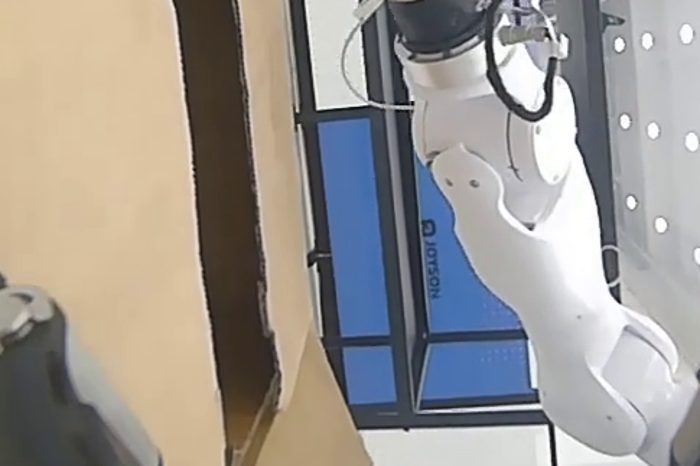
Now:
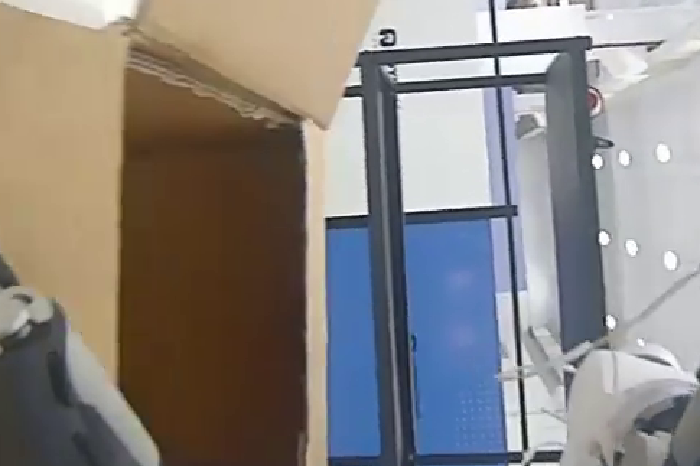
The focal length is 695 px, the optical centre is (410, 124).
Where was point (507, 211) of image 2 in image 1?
hidden
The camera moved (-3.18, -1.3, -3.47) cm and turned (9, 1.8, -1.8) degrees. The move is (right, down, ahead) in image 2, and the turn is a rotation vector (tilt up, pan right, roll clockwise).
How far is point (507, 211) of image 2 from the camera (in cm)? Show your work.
In image 1: hidden, so can't triangulate
Depth by eye ≈ 319.4 cm
